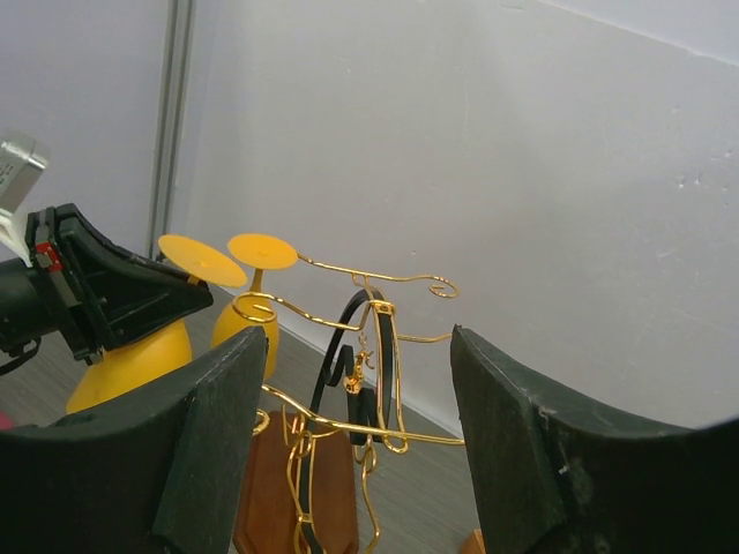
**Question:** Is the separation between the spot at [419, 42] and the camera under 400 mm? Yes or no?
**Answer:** No

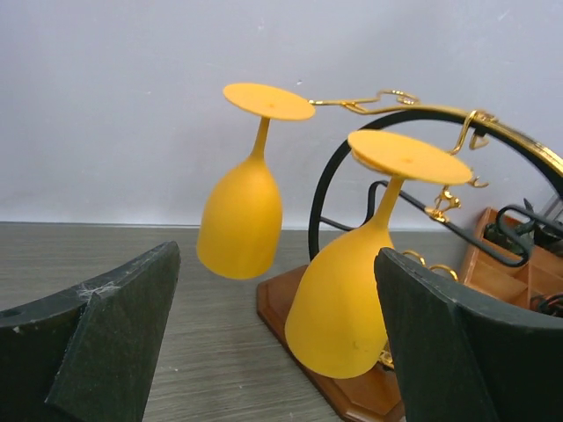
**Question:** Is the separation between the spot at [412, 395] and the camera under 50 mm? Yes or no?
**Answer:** No

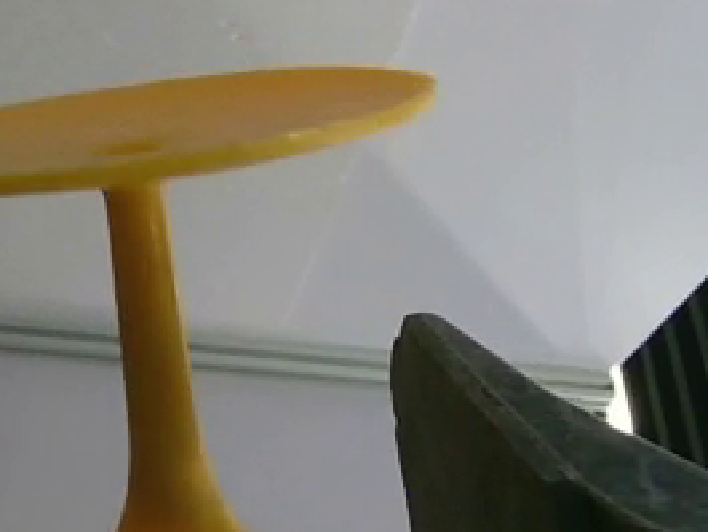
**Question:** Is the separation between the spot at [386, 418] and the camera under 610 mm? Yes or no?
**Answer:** No

